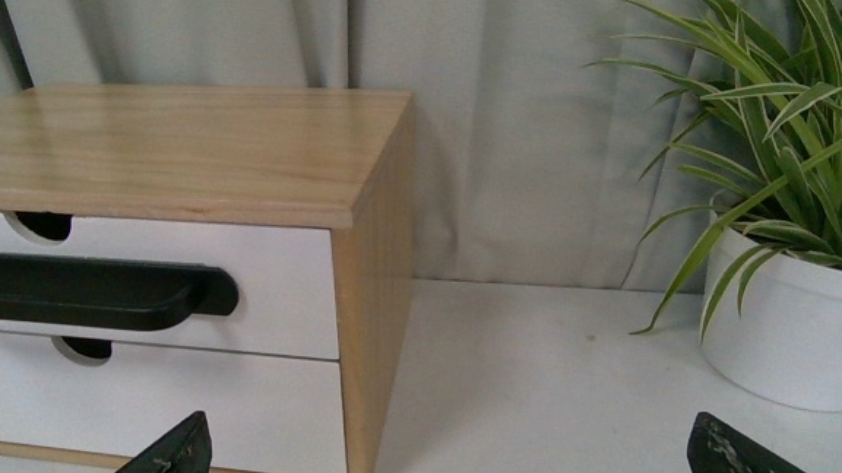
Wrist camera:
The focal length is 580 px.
1. Is the handle at column 70, row 294 on the gripper's right or left side?
left
2. Forward gap along the gripper's pointing direction between gripper tips and the handle at column 70, row 294?
18.4 cm
